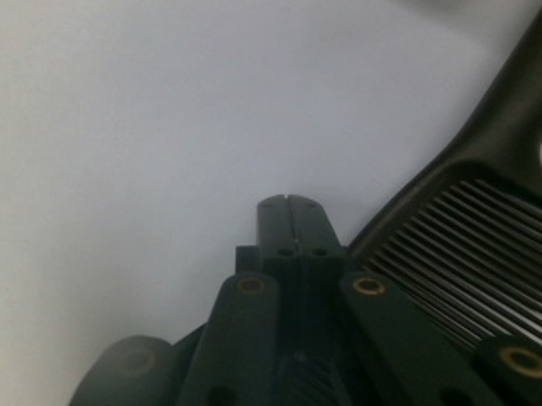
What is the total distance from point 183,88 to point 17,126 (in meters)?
0.067

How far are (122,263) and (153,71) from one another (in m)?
0.070

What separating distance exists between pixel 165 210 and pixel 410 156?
79 millimetres

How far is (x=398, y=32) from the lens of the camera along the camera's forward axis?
125mm

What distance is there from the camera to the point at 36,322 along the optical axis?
0.381 ft

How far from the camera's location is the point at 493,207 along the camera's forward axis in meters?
0.107

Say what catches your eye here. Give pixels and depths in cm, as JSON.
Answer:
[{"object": "black plastic comb", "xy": [486, 229], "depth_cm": 10.6}]

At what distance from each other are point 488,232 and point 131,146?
0.380ft

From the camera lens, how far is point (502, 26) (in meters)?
0.120

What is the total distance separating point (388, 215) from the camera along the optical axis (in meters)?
0.110

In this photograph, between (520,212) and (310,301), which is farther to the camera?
(520,212)

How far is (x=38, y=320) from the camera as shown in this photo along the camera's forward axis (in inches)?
4.58

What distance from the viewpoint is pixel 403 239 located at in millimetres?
103

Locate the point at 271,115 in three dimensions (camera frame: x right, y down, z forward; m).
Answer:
(0.000, -0.029, 0.123)

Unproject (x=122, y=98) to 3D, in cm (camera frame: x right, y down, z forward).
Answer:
(-5.5, -3.8, 13.3)

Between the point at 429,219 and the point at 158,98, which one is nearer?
the point at 429,219

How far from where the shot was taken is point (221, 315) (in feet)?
0.201
